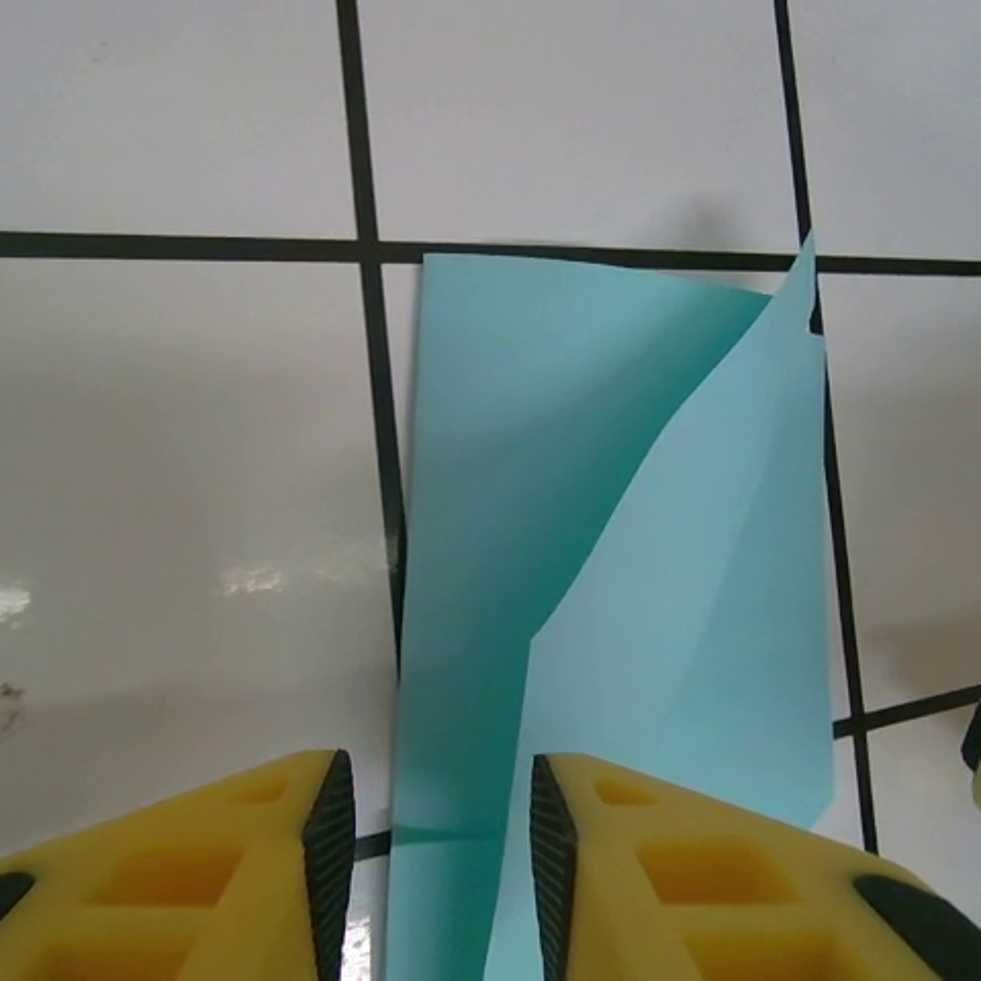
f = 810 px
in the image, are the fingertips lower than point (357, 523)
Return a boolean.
True.
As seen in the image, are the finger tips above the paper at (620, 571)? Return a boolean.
False.
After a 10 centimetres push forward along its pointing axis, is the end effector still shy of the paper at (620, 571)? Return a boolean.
false
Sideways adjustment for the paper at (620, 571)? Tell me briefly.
3.4 centimetres to the right, approximately.
